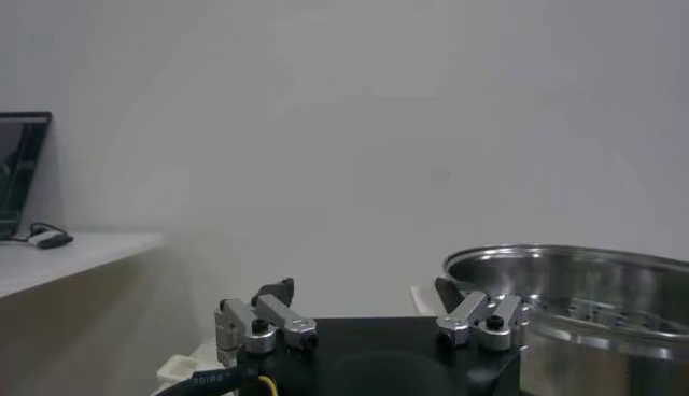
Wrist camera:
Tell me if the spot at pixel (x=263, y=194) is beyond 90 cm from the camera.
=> no
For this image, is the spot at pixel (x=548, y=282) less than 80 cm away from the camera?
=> yes
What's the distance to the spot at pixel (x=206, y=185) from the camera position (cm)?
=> 66.8 cm
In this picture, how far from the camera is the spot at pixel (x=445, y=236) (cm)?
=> 67.0 cm
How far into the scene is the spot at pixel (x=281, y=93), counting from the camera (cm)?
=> 64.8 cm
